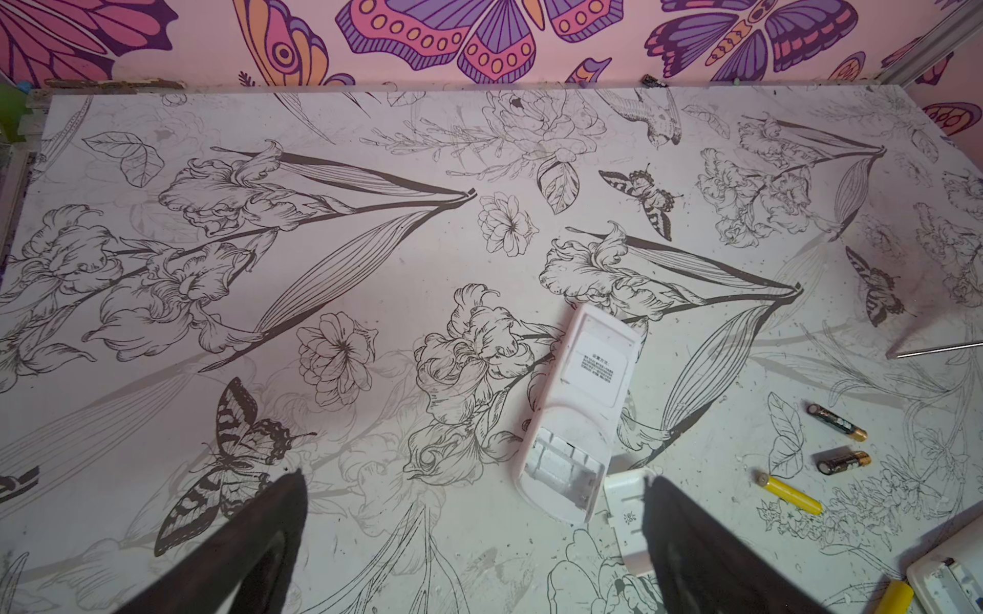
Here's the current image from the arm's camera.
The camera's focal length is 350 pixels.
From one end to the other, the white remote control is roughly six inches.
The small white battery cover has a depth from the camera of nine inches.
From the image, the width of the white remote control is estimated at two inches.
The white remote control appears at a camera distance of ten inches.
